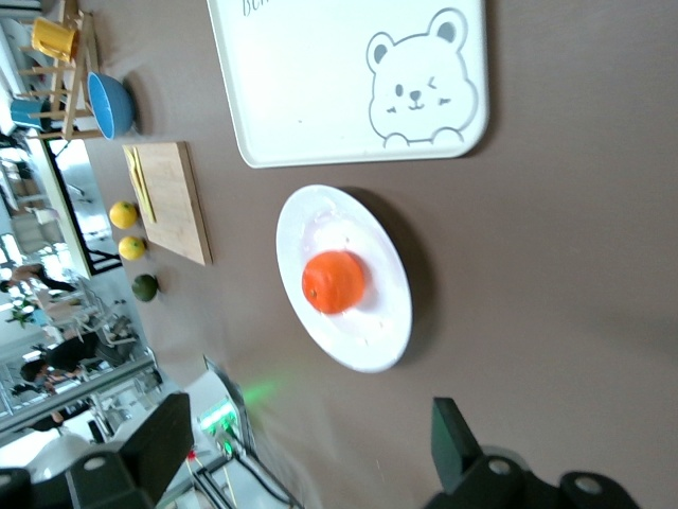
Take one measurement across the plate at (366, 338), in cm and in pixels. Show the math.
True span ≈ 22.1 cm
Edges: (303, 187), (385, 368)
Apparent span = √((385 − 303)² + (368 − 187)²) = 199 px
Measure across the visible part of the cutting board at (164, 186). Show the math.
True span ≈ 23.8 cm
Edges: (155, 143), (180, 255)
Apparent span = √((180 − 155)² + (255 − 143)²) = 115 px
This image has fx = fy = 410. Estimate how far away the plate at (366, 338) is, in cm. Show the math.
Distance = focal length × true span / apparent span = 410 × 22.1 / 199 = 45.5 cm
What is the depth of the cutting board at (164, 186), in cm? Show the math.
Distance = focal length × true span / apparent span = 410 × 23.8 / 115 = 84.9 cm
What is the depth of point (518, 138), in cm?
30.6
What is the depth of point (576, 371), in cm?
32.6
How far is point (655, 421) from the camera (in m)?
0.294
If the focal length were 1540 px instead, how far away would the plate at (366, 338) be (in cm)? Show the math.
Distance = focal length × true span / apparent span = 1540 × 22.1 / 199 = 171.0 cm
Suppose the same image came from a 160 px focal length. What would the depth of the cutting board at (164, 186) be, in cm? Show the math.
Distance = focal length × true span / apparent span = 160 × 23.8 / 115 = 33.1 cm
